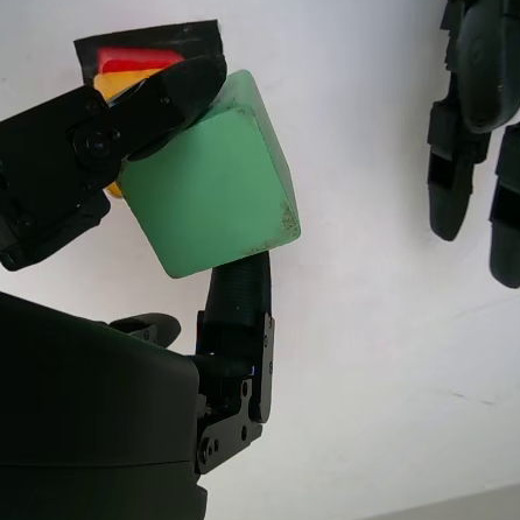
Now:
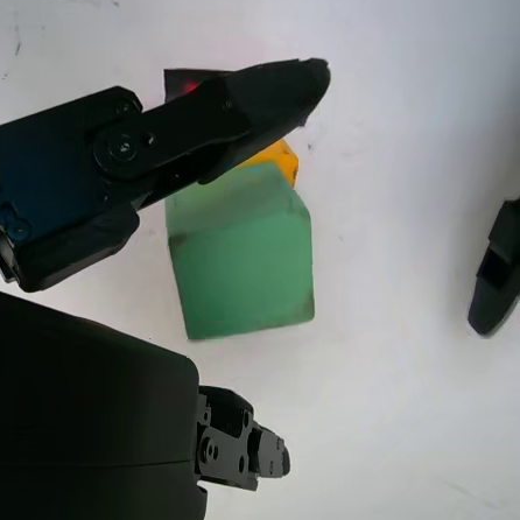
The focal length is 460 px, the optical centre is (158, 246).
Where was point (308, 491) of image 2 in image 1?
[318, 432]
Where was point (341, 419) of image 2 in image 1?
[331, 352]
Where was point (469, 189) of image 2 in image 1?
[394, 98]
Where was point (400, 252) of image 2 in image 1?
[345, 174]
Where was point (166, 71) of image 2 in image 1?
[75, 42]
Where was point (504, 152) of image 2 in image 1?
[417, 55]
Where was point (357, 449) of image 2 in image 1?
[354, 379]
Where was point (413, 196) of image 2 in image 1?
[343, 116]
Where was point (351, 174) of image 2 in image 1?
[279, 107]
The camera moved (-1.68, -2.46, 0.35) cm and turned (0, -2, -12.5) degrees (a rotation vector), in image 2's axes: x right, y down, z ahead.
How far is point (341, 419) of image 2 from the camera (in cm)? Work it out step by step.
Match in image 1: (331, 352)
Lens distortion: small
With the camera's turn undone = (331, 352) rotated by (0, 2, 12.5) degrees = (322, 391)
Parallax in y = 391 - 419 = -28 px
Pixels from centre = 391 - 246 = 145 px
Depth = (focal length * move down - pixels from centre * move ahead) / parallax = (460 * (-2.46) - 145 * 0.35) / (-28) = (-1131.6 - 50.75) / (-28) = -1182.35 / (-28) = 42.2 cm
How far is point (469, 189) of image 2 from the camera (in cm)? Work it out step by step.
Match in image 1: (394, 98)
Lens distortion: small
With the camera's turn undone = (394, 98) rotated by (0, 2, 12.5) degrees = (442, 152)
Parallax in y = 152 - 189 = -37 px
Pixels from centre = 152 - 246 = -94 px
Depth = (focal length * move down - pixels from centre * move ahead) / parallax = (460 * (-2.46) - (-94) * 0.35) / (-37) = (-1131.6 - (-32.9)) / (-37) = -1098.7 / (-37) = 29.7 cm
